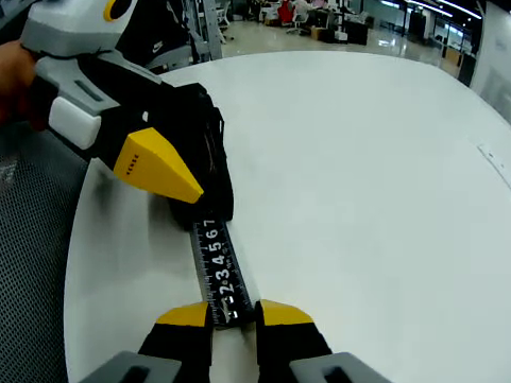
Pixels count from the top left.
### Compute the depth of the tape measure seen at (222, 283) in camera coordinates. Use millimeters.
121 millimeters from the camera.

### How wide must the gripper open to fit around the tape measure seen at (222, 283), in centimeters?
I'd estimate 2.4 centimeters.

